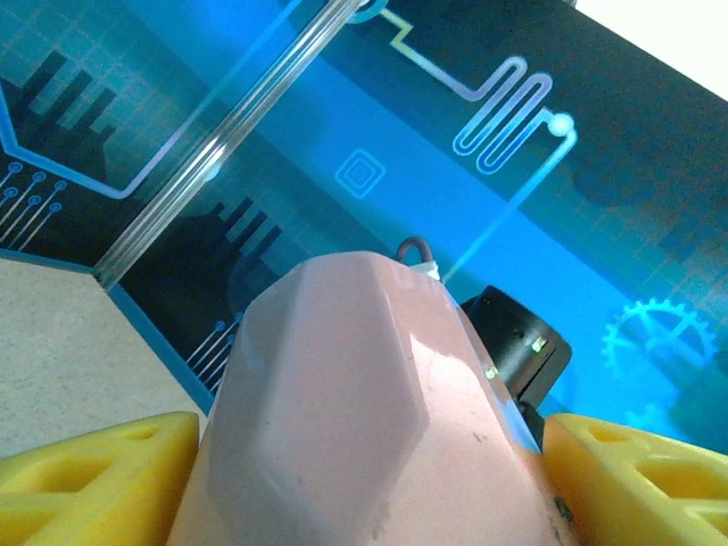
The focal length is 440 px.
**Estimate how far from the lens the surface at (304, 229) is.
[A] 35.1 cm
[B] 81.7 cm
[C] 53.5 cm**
[B] 81.7 cm

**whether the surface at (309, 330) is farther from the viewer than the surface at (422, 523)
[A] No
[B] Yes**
[B] Yes

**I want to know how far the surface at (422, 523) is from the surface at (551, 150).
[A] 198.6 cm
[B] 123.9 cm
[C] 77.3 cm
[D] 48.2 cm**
[C] 77.3 cm

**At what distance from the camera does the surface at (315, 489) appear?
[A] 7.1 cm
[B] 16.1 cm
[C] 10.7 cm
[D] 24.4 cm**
[A] 7.1 cm

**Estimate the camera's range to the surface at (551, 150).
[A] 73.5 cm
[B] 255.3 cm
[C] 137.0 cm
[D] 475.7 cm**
[A] 73.5 cm

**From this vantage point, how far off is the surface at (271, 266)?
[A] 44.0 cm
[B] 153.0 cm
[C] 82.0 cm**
[C] 82.0 cm

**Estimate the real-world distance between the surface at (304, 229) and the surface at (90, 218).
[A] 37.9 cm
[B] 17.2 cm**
[A] 37.9 cm

